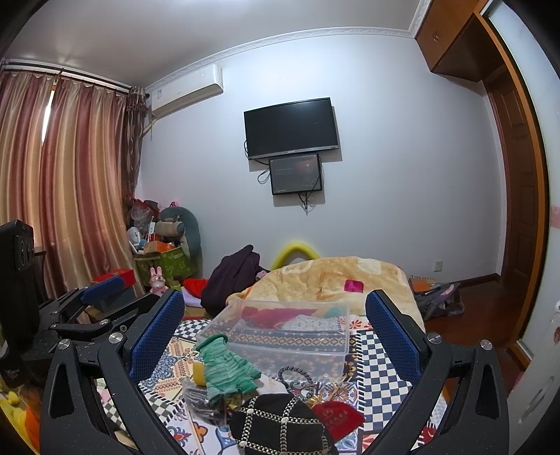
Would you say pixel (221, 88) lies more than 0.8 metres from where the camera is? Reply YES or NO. YES
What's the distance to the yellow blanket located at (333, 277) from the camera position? 0.92 metres
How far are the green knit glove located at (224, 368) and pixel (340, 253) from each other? 1.59 metres
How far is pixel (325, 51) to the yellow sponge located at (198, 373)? 2.26 metres
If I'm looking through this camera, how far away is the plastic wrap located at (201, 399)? 0.24 metres
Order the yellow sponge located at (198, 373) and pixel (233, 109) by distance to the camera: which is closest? the yellow sponge located at (198, 373)
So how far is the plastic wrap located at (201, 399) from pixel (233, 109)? 2.04 metres
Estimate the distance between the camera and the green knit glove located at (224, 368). 0.25 metres
